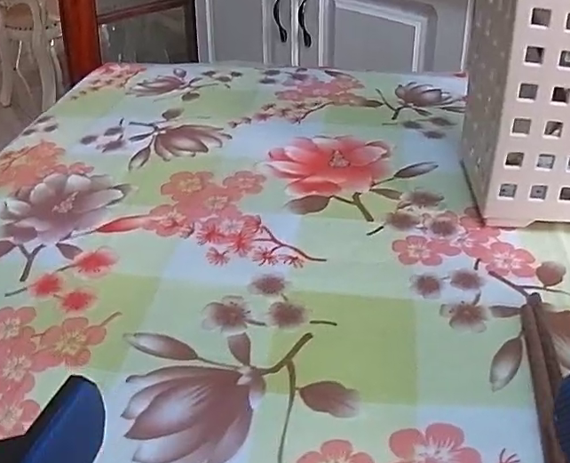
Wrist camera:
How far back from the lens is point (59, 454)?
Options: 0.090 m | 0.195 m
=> 0.090 m
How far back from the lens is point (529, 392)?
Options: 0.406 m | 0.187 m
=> 0.187 m
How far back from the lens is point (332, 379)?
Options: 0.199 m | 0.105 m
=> 0.199 m
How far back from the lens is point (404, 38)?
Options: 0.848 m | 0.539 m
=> 0.848 m
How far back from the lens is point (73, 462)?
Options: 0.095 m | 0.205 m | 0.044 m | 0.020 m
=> 0.095 m
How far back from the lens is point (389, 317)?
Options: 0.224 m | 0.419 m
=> 0.224 m
